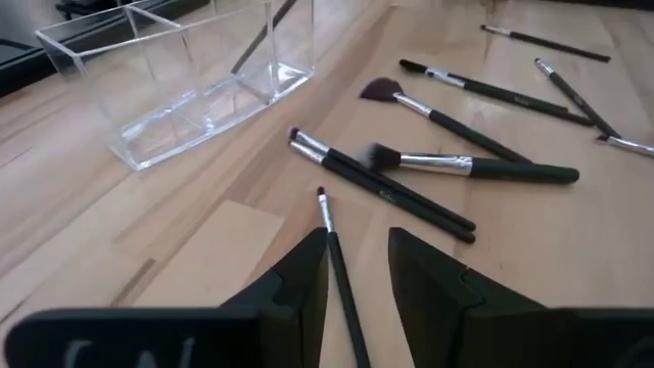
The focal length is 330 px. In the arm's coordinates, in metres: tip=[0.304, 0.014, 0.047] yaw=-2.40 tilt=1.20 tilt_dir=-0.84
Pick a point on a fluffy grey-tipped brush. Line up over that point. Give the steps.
Fluffy grey-tipped brush: at (470, 165)
Spot straight below the gripper: (348, 324)
Offset right in the image ≈ 0.081 m
Offset up in the image ≈ 0.100 m
Image right, in the arm's axes = (cos(yaw), sin(yaw)) = (cos(-2.40), sin(-2.40)) = (-0.737, -0.675)
Image up, in the arm's axes = (-sin(yaw), cos(yaw)) = (0.675, -0.737)
Move = offset right × image right + offset up × image up = 0.081 × (-0.737, -0.675) + 0.100 × (0.675, -0.737) = (0.008, -0.128) m
Goal = tip + move = (0.304, 0.014) + (0.008, -0.128) = (0.312, -0.114) m
Distance to move = √(0.008² + (-0.128)²) = 0.128 m
Already lined up (within 0.02 m)? 0.128 ≥ 0.02, so no
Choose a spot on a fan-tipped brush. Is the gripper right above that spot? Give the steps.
Fan-tipped brush: at (440, 115)
Spot straight below the gripper: (348, 324)
Offset right in the image ≈ 0.076 m
Offset up in the image ≈ 0.162 m
Image right, in the arm's axes = (cos(yaw), sin(yaw)) = (cos(-2.40), sin(-2.40)) = (-0.737, -0.675)
Image up, in the arm's axes = (-sin(yaw), cos(yaw)) = (0.675, -0.737)
Move = offset right × image right + offset up × image up = 0.076 × (-0.737, -0.675) + 0.162 × (0.675, -0.737) = (0.053, -0.171) m
Goal = tip + move = (0.304, 0.014) + (0.053, -0.171) = (0.357, -0.157) m
Distance to move = √(0.053² + (-0.171)²) = 0.179 m
Lined up (within 0.02 m)? 0.179 ≥ 0.02, so no
